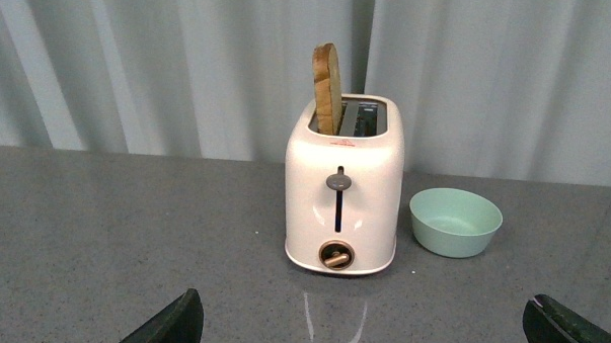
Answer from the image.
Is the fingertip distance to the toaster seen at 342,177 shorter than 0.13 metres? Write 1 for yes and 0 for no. 0
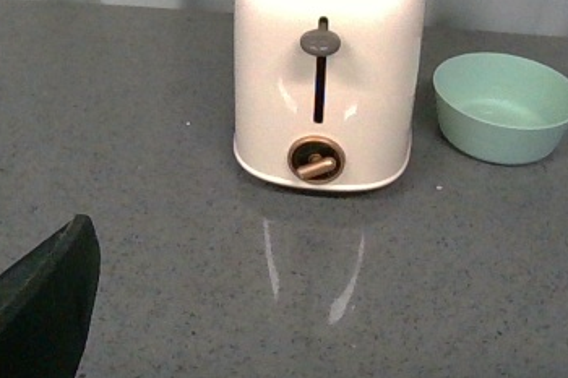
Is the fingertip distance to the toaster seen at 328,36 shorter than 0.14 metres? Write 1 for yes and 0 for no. 0
